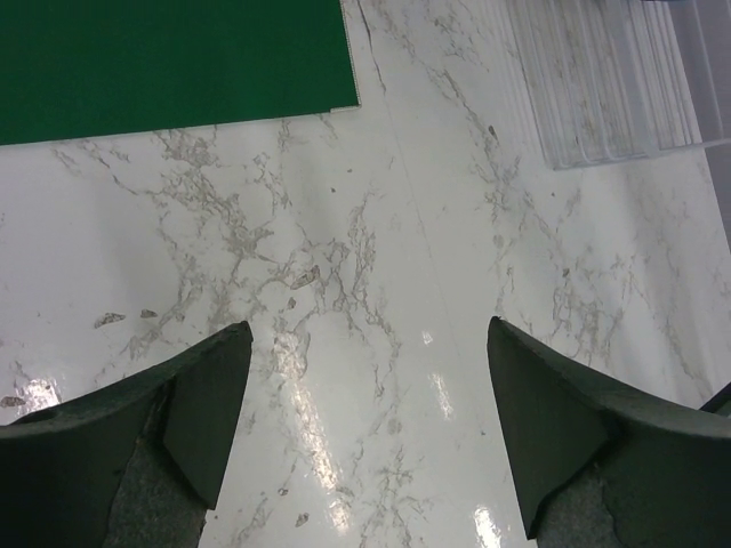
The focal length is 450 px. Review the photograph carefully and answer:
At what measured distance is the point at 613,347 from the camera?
0.489 m

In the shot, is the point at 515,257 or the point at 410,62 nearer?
the point at 410,62

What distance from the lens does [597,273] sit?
0.487 metres

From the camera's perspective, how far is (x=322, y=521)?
0.314 m

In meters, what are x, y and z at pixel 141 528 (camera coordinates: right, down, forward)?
(-0.042, 0.046, 0.080)

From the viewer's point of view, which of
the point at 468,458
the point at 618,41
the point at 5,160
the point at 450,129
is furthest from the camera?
the point at 618,41

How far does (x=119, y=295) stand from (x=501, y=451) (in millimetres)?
332

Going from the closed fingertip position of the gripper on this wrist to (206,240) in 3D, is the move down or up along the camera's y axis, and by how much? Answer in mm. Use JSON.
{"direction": "up", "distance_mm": 42}

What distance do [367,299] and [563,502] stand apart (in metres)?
0.264

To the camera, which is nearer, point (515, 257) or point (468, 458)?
point (468, 458)

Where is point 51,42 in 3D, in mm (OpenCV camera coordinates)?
(-182, -133, 253)

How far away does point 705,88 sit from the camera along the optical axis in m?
0.652

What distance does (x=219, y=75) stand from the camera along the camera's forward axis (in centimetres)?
30.1

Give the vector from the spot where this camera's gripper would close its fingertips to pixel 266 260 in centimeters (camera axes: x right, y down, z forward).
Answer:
(-7.2, -2.9, 16.4)

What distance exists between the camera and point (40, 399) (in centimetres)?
24.5

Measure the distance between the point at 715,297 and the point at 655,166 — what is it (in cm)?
20.5

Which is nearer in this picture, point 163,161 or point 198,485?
point 198,485

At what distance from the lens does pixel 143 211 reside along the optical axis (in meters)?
0.278

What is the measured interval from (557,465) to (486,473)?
12.97 inches

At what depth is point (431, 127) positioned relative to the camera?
39.5 cm

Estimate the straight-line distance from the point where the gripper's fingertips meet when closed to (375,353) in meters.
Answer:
0.202

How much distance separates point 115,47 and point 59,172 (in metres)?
0.084

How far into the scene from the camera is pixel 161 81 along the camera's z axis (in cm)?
28.4

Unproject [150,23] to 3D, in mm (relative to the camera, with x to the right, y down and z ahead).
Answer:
(-138, -158, 276)

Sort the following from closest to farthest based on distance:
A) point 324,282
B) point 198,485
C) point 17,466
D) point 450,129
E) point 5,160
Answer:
1. point 17,466
2. point 198,485
3. point 5,160
4. point 324,282
5. point 450,129

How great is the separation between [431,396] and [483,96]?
285mm

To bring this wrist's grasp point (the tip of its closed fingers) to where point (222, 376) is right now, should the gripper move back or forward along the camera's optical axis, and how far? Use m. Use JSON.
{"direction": "back", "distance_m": 0.028}
